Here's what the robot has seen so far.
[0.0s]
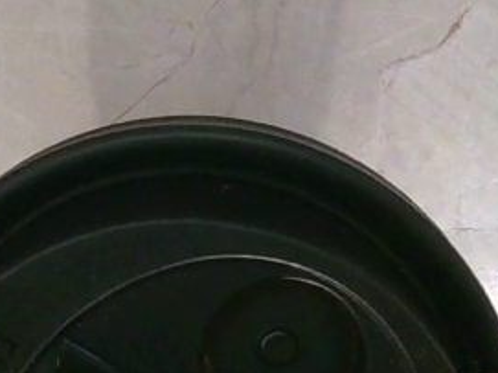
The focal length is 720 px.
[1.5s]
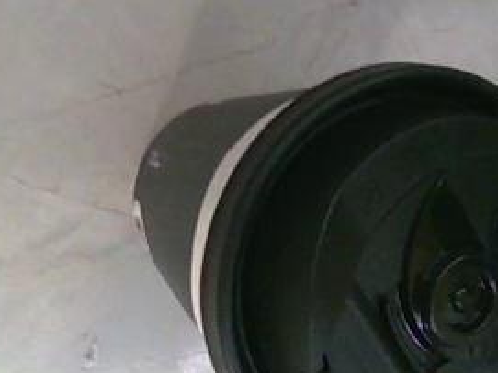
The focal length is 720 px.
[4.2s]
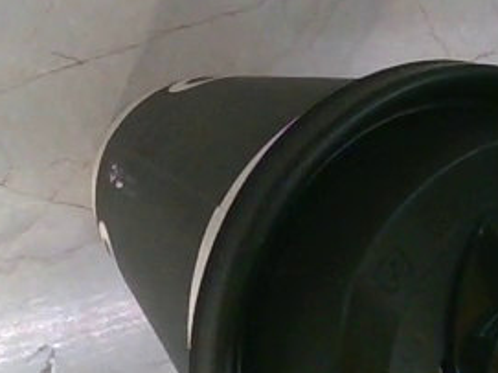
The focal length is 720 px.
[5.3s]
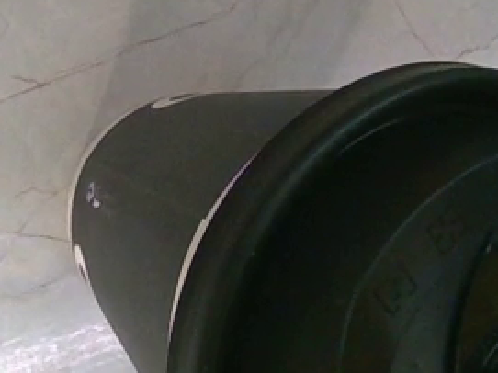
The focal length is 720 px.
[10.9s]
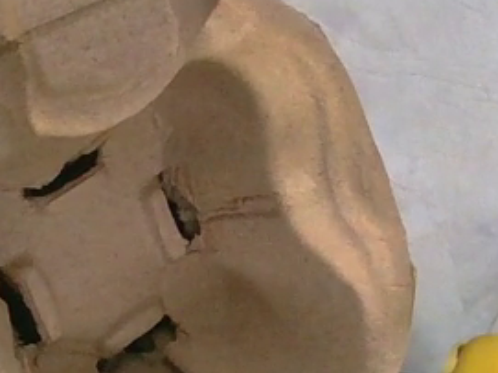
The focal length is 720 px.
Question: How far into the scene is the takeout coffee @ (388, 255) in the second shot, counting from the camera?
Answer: 13.8 cm

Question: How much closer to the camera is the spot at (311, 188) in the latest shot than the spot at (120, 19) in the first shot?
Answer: 4.5 cm

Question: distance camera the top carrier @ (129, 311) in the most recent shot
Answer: 17.4 cm

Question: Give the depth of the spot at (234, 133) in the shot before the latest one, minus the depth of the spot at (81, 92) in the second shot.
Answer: -10.8 cm

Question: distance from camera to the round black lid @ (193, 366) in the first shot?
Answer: 8.3 cm

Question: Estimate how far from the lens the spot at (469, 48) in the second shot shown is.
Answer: 29.6 cm

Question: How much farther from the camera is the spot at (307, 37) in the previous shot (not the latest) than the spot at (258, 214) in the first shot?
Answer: 13.6 cm

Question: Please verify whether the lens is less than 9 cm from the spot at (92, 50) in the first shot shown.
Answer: No

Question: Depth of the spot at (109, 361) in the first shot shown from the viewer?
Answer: 8.1 cm

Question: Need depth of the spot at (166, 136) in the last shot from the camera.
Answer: 17.6 cm

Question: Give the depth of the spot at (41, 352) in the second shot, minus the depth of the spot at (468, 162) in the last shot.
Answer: -8.4 cm

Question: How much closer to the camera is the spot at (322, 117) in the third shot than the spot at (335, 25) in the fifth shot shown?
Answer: 16.5 cm

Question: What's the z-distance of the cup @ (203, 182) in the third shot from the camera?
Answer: 13.3 cm

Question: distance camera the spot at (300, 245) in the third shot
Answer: 11.0 cm

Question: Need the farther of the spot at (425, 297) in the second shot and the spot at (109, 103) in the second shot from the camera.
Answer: The spot at (109, 103) in the second shot

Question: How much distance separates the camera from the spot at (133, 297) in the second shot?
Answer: 25.4 cm

